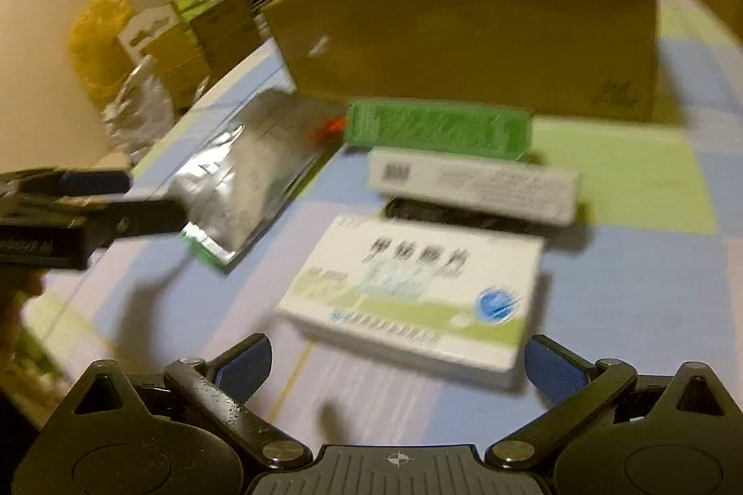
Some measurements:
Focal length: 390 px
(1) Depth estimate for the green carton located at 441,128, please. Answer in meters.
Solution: Roughly 0.216 m from the viewpoint.
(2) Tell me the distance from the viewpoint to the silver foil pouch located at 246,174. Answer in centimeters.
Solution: Its depth is about 26.0 cm.
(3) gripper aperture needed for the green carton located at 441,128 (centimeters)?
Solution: It measures about 3.1 cm.
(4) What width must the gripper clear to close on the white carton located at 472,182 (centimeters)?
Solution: It measures about 2.9 cm.
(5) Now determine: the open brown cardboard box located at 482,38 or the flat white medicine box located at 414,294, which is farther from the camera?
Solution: I'd go with the open brown cardboard box.
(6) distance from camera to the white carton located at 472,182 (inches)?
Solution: It's 8.1 in away.
